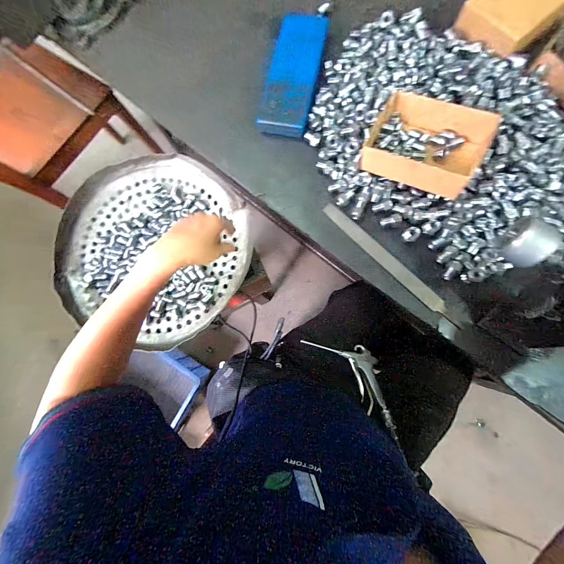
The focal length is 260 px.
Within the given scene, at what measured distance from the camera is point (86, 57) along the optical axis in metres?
0.57

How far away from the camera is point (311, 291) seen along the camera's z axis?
1.04 meters

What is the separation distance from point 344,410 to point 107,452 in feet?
1.29

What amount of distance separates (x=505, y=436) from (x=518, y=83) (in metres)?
1.04

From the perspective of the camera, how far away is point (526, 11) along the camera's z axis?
429 millimetres

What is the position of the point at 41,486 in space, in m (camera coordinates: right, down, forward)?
(-0.204, 0.174, 0.220)

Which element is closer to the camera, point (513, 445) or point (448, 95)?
point (448, 95)

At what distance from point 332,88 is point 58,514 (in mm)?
680

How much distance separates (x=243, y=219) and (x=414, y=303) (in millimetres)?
344

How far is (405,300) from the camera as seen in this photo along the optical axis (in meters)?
0.44

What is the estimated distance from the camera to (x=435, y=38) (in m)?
0.48

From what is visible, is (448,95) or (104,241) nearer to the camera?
(448,95)

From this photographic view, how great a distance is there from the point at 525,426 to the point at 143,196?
1.29 meters

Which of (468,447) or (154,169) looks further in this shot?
(468,447)

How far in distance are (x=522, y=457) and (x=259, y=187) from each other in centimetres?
117.4

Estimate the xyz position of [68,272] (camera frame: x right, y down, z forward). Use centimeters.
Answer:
(-43.4, -1.9, 52.6)

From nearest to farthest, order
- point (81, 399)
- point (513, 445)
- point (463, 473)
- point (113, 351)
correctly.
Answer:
1. point (81, 399)
2. point (113, 351)
3. point (513, 445)
4. point (463, 473)

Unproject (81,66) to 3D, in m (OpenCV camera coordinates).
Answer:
(-0.494, -0.528, 0.636)

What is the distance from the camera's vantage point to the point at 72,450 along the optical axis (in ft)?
0.81

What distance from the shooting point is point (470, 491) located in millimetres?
939

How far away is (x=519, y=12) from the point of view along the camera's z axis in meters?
0.43

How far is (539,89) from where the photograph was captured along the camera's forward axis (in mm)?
429

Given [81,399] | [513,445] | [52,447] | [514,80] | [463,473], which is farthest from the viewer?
[463,473]
